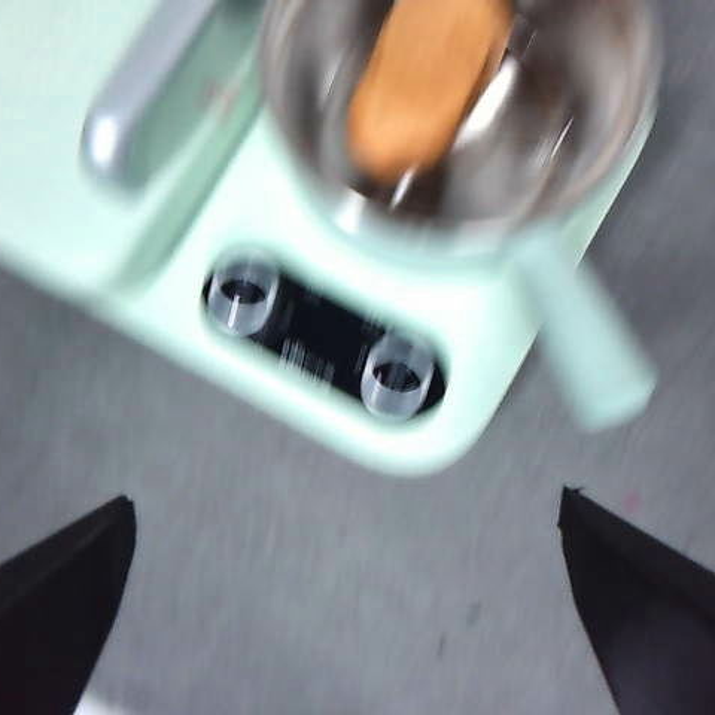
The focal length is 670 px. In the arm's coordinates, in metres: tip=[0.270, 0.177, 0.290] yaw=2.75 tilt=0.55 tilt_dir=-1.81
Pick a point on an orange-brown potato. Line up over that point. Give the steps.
Orange-brown potato: at (425, 76)
Spot straight below the gripper: (387, 486)
Gap right in the picture: about 0.019 m
Gap up in the picture: about 0.166 m
Picture right, in the arm's axes = (cos(yaw), sin(yaw)) = (cos(2.75), sin(2.75)) = (-0.924, 0.382)
Picture up, in the arm's axes = (-sin(yaw), cos(yaw)) = (-0.382, -0.924)
Move = gap right * picture right + gap up * picture up = 0.019 * (-0.924, 0.382) + 0.166 * (-0.382, -0.924) = (-0.081, -0.146) m
Target = tip + move = (0.270, 0.177) + (-0.081, -0.146) = (0.189, 0.031) m
Length of the move = sqrt((-0.081)^2 + (-0.146)^2) = 0.167 m
Lined up to begin with (within 0.02 m)? 0.167 >= 0.02, so no
